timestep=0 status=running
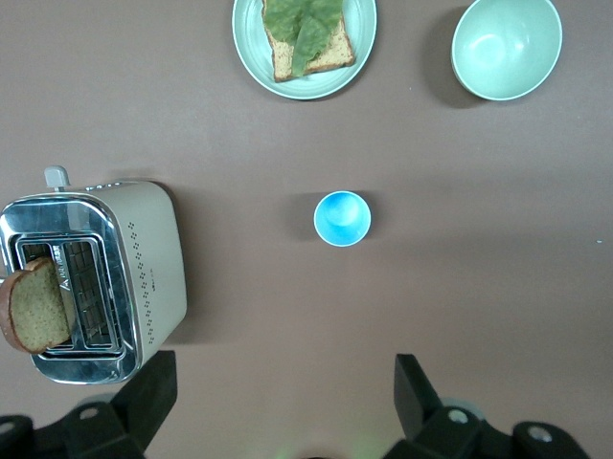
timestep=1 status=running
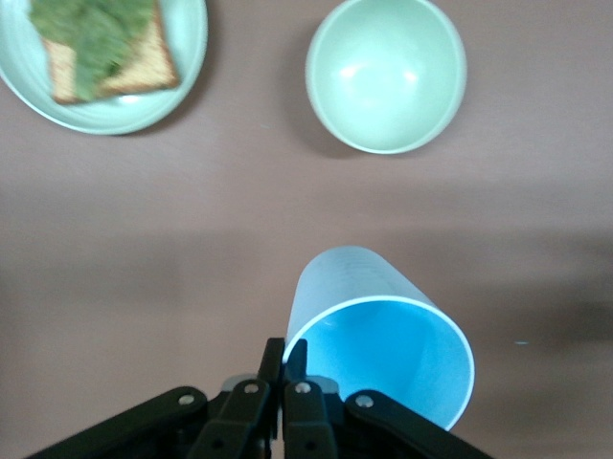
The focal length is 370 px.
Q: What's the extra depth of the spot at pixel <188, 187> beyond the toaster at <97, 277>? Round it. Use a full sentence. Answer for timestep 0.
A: From the camera, the spot at pixel <188, 187> is more distant than the toaster at <97, 277> by 13 centimetres.
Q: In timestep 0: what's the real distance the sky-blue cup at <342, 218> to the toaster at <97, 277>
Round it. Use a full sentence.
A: A straight line from the sky-blue cup at <342, 218> to the toaster at <97, 277> would be 35 centimetres long.
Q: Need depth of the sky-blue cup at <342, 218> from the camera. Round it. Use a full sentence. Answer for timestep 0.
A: The sky-blue cup at <342, 218> is at a depth of 58 centimetres.
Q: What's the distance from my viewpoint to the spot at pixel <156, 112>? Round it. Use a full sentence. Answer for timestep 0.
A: The spot at pixel <156, 112> appears at a camera distance of 57 centimetres.
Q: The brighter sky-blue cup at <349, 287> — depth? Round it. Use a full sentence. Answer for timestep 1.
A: The brighter sky-blue cup at <349, 287> is at a depth of 14 centimetres.
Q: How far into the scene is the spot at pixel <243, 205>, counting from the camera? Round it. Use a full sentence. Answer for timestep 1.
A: The spot at pixel <243, 205> appears at a camera distance of 39 centimetres.
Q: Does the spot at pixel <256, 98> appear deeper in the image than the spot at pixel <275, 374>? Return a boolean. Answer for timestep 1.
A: True
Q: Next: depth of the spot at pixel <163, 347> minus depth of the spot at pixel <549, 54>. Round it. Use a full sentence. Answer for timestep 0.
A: Relative to the spot at pixel <549, 54>, the spot at pixel <163, 347> is further back by 19 centimetres.
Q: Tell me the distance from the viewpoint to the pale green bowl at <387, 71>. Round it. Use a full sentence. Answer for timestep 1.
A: By my estimate, the pale green bowl at <387, 71> is 36 centimetres from the camera.
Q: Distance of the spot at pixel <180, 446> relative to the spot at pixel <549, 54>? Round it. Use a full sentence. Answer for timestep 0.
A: The distance of the spot at pixel <549, 54> from the spot at pixel <180, 446> is about 88 centimetres.
